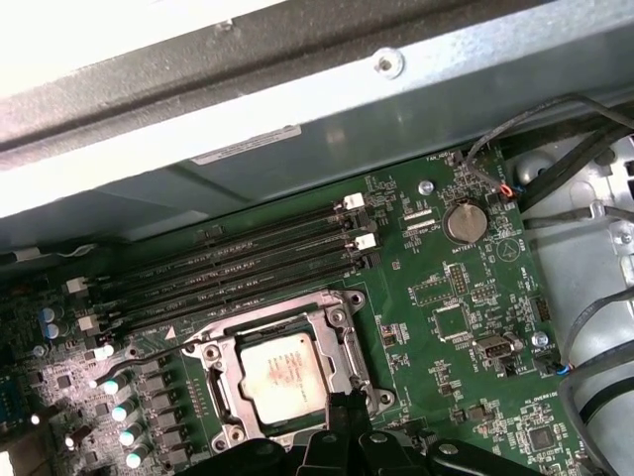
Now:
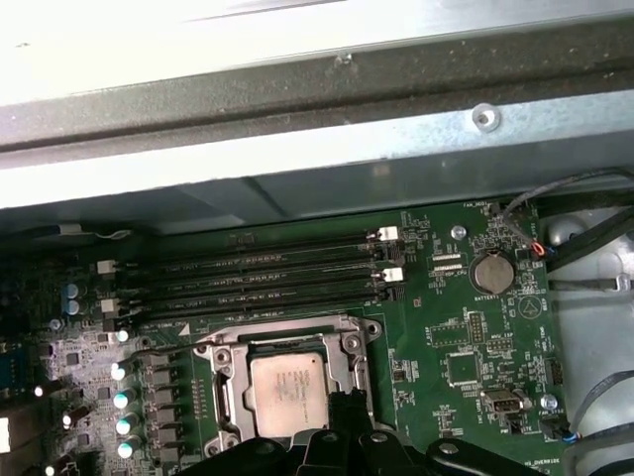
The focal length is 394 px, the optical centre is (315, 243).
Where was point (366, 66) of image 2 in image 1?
[249, 29]
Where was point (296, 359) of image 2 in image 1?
[285, 342]
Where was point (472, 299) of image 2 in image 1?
[450, 252]
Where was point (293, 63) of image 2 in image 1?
[171, 40]
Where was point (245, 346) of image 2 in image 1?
[232, 338]
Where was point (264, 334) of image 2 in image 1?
[249, 323]
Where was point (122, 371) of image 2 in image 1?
[115, 384]
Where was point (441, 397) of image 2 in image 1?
[434, 353]
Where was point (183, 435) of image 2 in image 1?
[188, 435]
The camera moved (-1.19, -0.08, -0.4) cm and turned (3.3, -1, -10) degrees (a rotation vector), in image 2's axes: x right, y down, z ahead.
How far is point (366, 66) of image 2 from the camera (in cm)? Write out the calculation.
Match in image 1: (249, 29)
Lens distortion: small
Corrected for the turn = (249, 29) rotated by (-3.3, 1, 10) degrees = (293, 51)
Disparity in x = 293 − 366 = -73 px
Pixels from centre = 293 − 315 = -22 px
Depth = (focal length × move right − pixels from centre × move ahead) / disparity = (394 × (-1.19) − (-22) × (-0.4)) / (-73) = (-468.86 − 8.8) / (-73) = -477.66 / (-73) = 6.5 cm
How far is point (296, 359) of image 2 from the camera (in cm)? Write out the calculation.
Match in image 1: (285, 342)
Lens distortion: small
Corrected for the turn = (285, 342) rotated by (-3.3, 1, 10) degrees = (272, 360)
Disparity in x = 272 − 296 = -24 px
Pixels from centre = 272 − 315 = -43 px
Depth = (focal length × move right − pixels from centre × move ahead) / disparity = (394 × (-1.19) − (-43) × (-0.4)) / (-24) = (-468.86 − 17.2) / (-24) = -486.06 / (-24) = 20.3 cm
